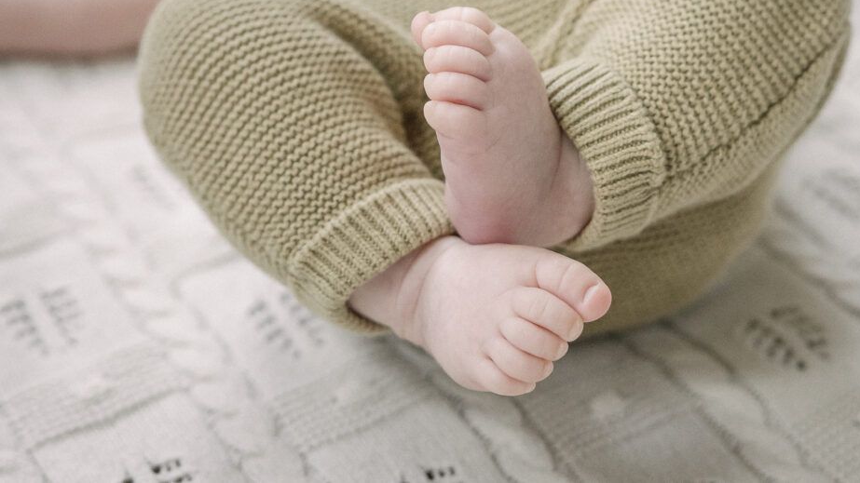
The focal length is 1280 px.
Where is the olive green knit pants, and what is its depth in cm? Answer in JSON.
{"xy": [603, 46], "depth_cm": 41.9}
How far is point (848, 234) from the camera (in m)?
0.513
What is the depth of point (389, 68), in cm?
44.3
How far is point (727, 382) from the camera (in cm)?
44.9
